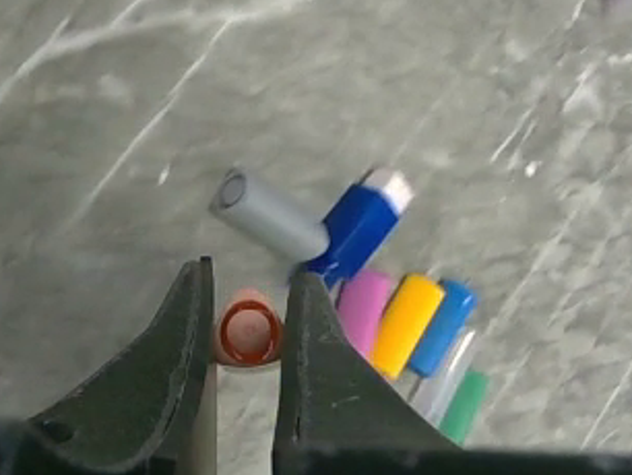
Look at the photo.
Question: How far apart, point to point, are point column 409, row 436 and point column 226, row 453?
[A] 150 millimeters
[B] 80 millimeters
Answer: A

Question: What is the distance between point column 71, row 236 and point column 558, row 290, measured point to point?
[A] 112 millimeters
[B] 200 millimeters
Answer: B

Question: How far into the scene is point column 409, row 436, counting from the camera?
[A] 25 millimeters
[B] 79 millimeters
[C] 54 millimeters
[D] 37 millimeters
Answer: B

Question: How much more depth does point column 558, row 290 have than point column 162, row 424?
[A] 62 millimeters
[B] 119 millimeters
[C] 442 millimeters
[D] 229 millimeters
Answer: D

